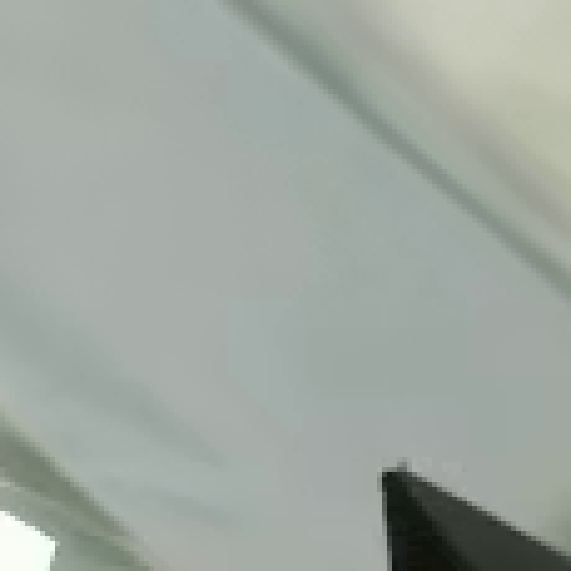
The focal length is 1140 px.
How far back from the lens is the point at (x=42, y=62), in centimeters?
42.6 cm.
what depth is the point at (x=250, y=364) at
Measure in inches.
16.4 in.
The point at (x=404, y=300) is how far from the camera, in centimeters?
39.1 cm.
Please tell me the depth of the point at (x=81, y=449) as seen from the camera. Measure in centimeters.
45.2 cm.
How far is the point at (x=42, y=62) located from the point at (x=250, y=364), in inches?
5.5 in.
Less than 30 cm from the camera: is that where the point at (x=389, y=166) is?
No.
